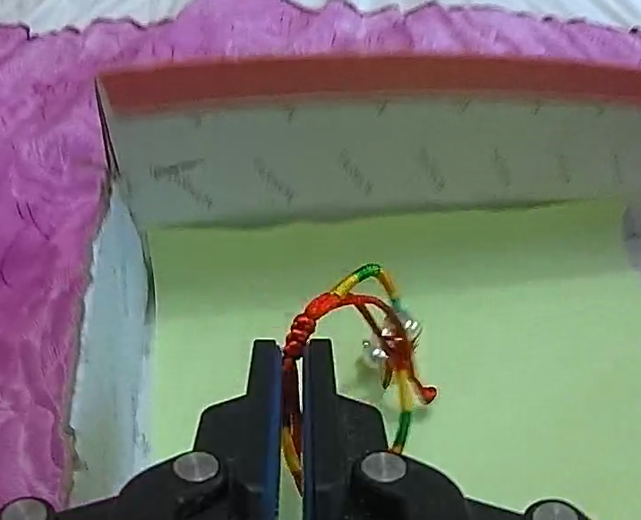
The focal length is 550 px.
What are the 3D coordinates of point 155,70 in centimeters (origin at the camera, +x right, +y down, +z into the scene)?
(-4.2, -4.8, 13.0)

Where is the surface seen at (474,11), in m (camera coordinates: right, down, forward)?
(0.126, -0.197, 0.397)

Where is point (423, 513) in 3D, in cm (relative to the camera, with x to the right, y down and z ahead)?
(1.5, 3.6, 7.1)

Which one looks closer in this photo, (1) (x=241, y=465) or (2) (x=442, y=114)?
(1) (x=241, y=465)

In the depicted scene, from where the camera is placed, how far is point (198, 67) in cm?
13.2

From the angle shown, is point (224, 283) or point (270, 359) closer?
point (270, 359)

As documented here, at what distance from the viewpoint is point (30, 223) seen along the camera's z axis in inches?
7.75

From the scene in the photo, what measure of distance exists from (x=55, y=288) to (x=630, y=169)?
21.8cm

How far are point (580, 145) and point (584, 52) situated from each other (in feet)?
0.80

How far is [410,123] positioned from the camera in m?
0.16

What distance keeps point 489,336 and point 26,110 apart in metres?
0.25

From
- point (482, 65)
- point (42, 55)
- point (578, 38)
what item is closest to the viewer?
point (482, 65)

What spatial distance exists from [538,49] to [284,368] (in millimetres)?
329

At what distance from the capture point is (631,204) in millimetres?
207

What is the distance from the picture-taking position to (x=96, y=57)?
30.7 cm

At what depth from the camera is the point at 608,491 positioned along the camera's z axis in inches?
5.63

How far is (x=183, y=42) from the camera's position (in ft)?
0.97

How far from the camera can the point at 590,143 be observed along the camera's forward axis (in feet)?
0.57

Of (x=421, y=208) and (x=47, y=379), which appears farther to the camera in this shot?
(x=421, y=208)

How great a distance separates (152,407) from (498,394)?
0.11 meters

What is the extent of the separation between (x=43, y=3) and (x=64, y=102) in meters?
0.24

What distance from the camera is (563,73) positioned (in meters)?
0.15

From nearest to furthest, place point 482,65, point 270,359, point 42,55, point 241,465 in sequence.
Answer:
1. point 241,465
2. point 270,359
3. point 482,65
4. point 42,55
